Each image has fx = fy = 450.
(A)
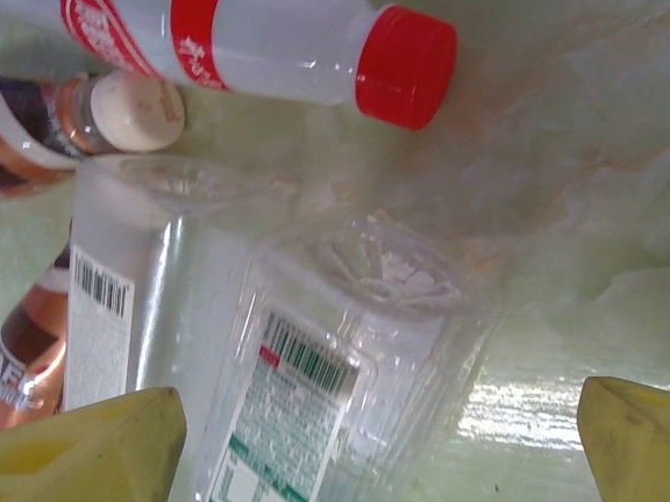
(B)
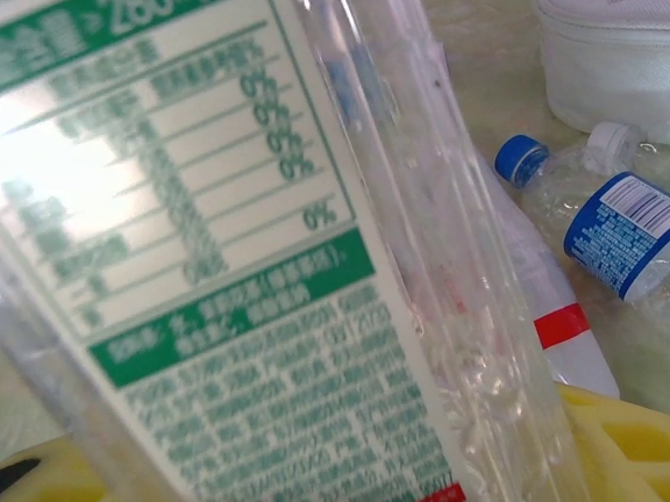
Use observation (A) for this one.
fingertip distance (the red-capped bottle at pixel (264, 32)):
9.9 cm.
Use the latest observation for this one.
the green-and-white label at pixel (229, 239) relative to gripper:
1.7 cm left, 5.1 cm up, 2.6 cm back.
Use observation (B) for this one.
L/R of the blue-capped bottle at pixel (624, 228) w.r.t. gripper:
Right.
